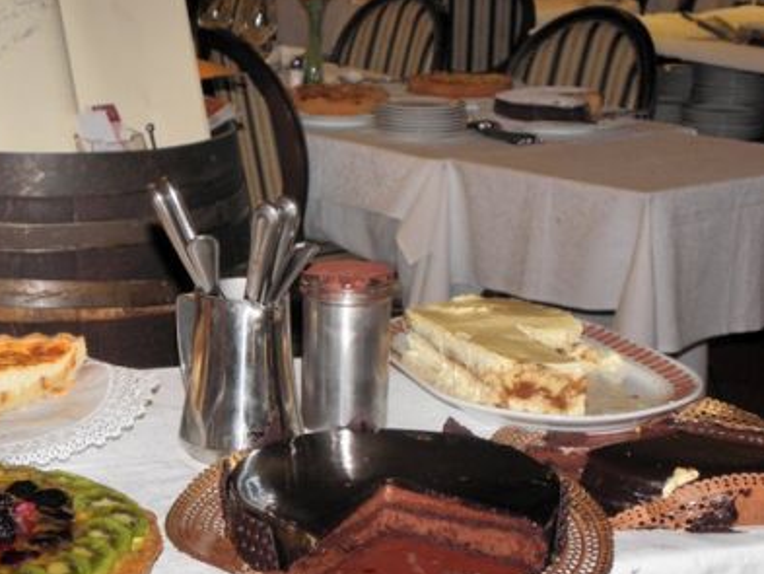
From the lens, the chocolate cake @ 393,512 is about 70.3 inches away.
